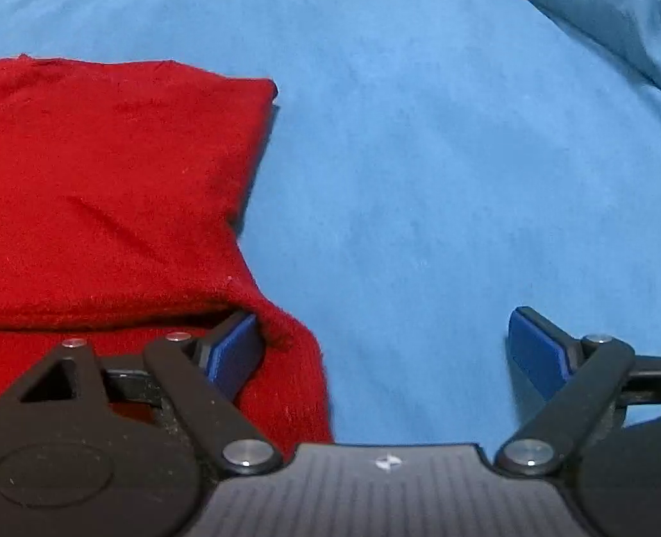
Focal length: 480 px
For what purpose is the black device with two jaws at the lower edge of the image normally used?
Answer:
It is normally used to grasp and hold objects.
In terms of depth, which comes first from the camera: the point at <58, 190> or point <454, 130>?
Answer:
the point at <58, 190>
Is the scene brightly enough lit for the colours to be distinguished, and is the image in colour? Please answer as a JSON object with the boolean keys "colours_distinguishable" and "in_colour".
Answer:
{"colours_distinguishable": true, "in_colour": true}
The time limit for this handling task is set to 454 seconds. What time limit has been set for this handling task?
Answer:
454 seconds
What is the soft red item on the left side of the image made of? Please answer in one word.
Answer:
Fabric
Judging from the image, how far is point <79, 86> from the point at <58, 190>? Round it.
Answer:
~11 cm
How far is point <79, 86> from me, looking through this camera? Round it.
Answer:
~24 cm
